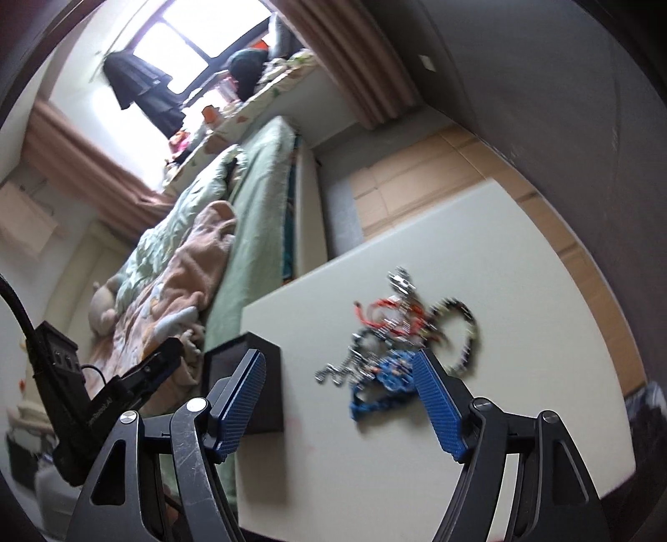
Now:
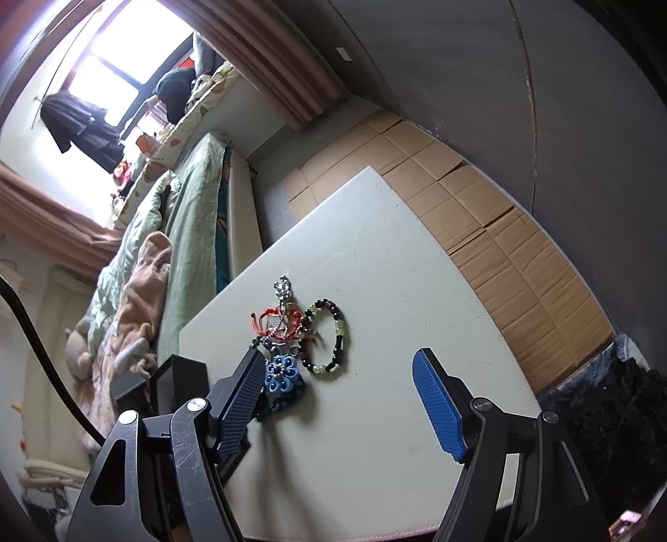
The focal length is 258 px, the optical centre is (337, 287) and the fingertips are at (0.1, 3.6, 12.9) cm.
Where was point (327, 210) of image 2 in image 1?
[452, 213]
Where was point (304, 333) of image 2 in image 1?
[428, 330]
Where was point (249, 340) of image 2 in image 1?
[348, 330]
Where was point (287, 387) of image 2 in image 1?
[409, 385]
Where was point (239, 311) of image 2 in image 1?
[330, 297]
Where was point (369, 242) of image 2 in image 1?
[500, 252]
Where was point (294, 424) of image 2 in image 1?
[404, 426]
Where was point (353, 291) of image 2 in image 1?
[484, 296]
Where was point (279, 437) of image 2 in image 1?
[381, 439]
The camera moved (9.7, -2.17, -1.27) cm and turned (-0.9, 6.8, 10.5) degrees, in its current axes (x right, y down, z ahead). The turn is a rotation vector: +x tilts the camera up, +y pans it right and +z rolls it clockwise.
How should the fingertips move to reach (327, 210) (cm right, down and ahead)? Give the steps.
Match in image 1: (452, 213)
Lens distortion: too large to triangulate
Depth ≈ 30.5 cm
Right of the camera ≈ -1.2 cm
Down from the camera ≈ -9.4 cm
Offset = (right, down, depth) - fingertips = (-1.2, -9.4, 30.5) - (0.1, 3.6, 12.9) = (-1.3, -13.0, 17.6) cm
Between the fingers? no
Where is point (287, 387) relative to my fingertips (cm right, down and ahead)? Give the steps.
Match in image 1: (409, 385)
Lens distortion: too large to triangulate
Depth ≈ 22.1 cm
Right of the camera ≈ -4.6 cm
Down from the camera ≈ 9.2 cm
Offset = (right, down, depth) - fingertips = (-4.6, 9.2, 22.1) - (0.1, 3.6, 12.9) = (-4.7, 5.6, 9.2) cm
Between the fingers? no
